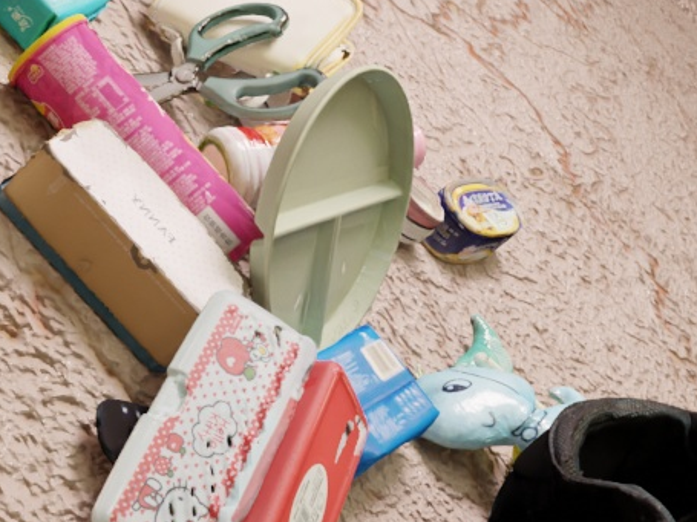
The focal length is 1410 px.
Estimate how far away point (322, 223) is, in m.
1.041
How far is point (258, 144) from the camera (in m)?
1.106
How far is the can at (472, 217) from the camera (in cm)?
139.6
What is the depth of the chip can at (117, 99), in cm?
101.4
